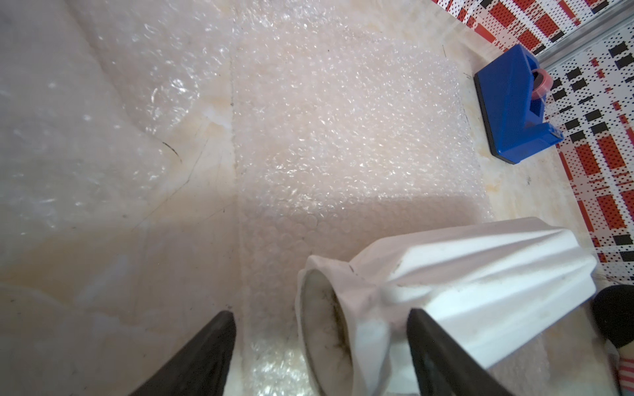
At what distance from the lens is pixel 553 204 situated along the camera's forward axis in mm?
402

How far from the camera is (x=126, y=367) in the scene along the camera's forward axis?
0.103m

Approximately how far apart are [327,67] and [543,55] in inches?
27.26

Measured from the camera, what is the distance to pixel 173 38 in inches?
4.45

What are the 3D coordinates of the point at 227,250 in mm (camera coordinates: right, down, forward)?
(-56, 31, 136)

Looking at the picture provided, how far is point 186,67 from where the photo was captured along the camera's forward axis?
11.9 cm

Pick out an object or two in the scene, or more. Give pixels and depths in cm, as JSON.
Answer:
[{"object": "ribbed vase", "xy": [481, 275], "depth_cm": 12.4}]

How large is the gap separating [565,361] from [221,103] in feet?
1.548

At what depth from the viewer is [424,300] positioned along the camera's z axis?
0.104 meters

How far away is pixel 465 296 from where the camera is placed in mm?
115

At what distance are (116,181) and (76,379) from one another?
85 mm

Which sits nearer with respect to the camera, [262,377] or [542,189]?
[262,377]

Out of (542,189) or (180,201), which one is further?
(542,189)

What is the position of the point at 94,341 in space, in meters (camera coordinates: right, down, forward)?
(-0.102, 0.062, 0.101)

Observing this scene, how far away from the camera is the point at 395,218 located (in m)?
0.206

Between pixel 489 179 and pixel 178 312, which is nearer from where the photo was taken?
pixel 178 312

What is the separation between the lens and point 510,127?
32.0cm
